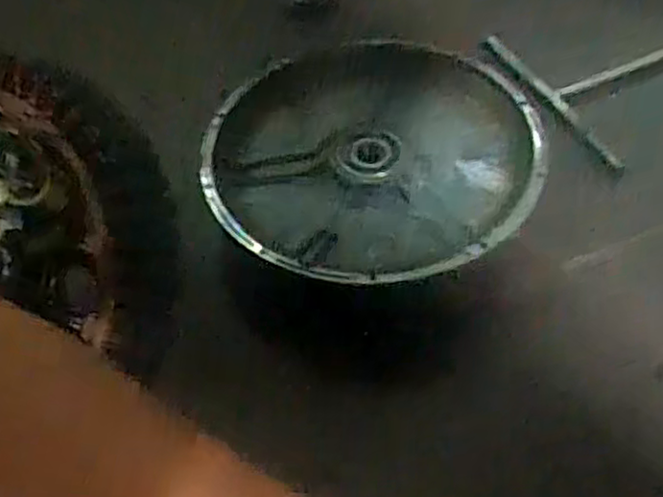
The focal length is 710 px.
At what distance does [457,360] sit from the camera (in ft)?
1.379

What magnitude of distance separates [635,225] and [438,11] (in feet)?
1.452

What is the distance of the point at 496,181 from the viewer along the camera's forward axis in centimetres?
45.1

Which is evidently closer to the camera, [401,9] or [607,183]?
[607,183]

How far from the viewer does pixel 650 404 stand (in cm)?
40.3

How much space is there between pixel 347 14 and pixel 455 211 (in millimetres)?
556

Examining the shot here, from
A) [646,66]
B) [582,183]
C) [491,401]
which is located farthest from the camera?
[646,66]

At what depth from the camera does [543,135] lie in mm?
457

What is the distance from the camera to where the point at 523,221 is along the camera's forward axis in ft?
1.365

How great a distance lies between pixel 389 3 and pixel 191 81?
314mm

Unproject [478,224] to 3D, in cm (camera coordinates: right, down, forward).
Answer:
(9.0, -1.4, 43.4)

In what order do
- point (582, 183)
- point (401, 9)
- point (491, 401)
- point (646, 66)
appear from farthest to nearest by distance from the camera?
1. point (401, 9)
2. point (646, 66)
3. point (582, 183)
4. point (491, 401)

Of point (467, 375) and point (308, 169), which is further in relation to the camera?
point (308, 169)

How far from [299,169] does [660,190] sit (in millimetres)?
247

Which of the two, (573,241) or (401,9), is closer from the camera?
(573,241)

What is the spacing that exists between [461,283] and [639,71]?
0.851 ft

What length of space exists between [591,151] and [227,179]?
25.1cm

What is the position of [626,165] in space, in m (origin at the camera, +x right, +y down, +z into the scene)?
(0.204, -0.057, 0.491)

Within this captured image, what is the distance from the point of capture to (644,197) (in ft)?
1.583

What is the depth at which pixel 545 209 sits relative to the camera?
0.428 m

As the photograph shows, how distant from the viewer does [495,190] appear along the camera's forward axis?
447 mm

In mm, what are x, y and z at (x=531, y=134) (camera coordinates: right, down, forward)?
(127, -72, 451)

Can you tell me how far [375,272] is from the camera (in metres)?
0.402
